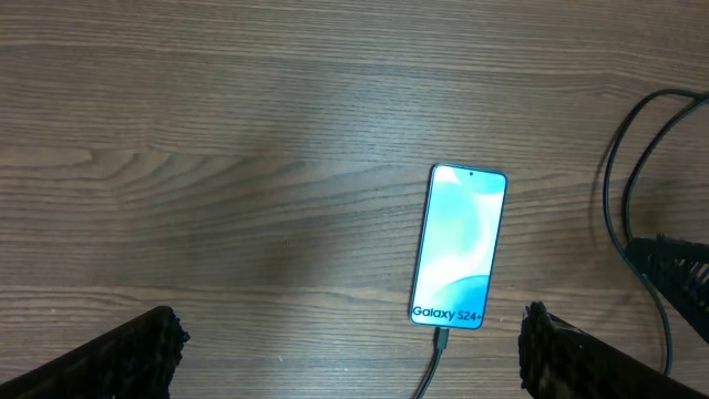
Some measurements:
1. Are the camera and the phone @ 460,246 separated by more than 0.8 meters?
nope
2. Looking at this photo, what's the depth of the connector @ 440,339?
It's roughly 0.358 meters from the lens.
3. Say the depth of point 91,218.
Maybe 0.320 meters.
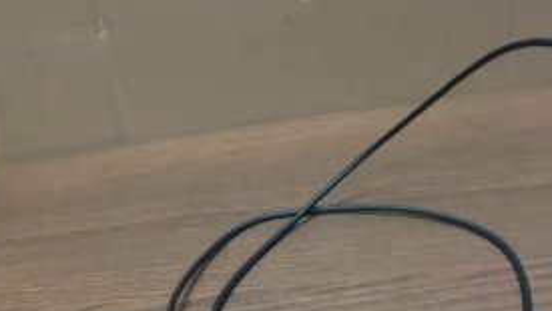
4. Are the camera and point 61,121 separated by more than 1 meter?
nope
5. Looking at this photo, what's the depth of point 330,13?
It's roughly 0.606 meters from the lens.
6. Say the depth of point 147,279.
Maybe 0.442 meters.
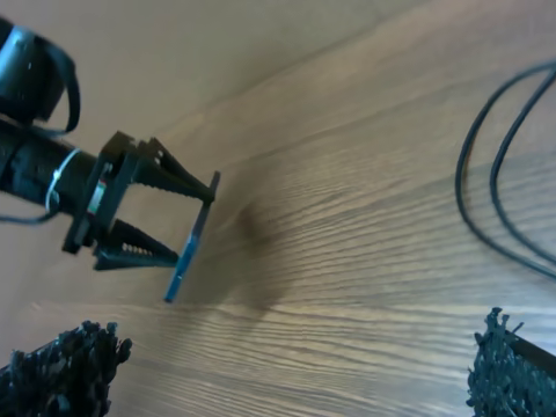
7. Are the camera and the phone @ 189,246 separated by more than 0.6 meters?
nope
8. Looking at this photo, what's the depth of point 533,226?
It's roughly 0.259 meters from the lens.
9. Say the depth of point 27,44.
Maybe 0.304 meters.
